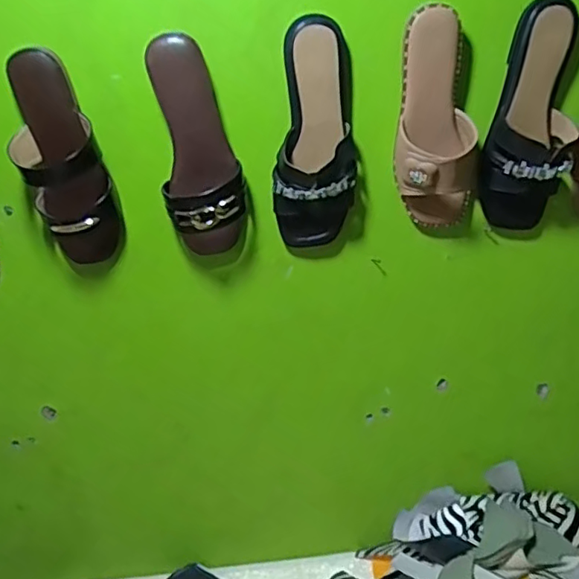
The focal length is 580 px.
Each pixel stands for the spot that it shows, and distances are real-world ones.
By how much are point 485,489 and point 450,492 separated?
0.186 feet

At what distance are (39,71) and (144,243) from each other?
21.4cm

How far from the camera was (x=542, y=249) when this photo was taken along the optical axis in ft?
2.45

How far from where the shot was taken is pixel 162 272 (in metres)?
0.72

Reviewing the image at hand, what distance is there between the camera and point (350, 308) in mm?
767

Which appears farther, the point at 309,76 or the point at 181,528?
the point at 181,528

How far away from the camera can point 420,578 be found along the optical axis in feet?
2.68

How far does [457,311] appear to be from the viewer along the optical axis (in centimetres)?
77.7

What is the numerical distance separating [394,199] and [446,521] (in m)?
0.52

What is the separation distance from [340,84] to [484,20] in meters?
0.18

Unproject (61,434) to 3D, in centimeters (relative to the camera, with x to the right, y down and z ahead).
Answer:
(-33.1, 21.0, 84.5)

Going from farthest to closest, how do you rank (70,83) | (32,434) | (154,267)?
(32,434), (154,267), (70,83)

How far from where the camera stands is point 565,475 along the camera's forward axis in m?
0.95

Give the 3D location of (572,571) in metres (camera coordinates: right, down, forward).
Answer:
(0.371, 0.370, 0.762)

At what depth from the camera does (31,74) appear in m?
0.58

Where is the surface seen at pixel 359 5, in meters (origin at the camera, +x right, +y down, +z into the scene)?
(0.074, -0.301, 0.618)

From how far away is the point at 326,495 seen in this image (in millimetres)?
908

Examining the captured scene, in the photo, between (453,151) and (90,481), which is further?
(90,481)

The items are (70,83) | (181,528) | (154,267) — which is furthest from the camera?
(181,528)

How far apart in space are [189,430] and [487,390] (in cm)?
43.1

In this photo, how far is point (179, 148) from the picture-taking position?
632 mm

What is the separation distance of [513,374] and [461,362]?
0.271 ft

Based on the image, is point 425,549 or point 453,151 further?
point 425,549
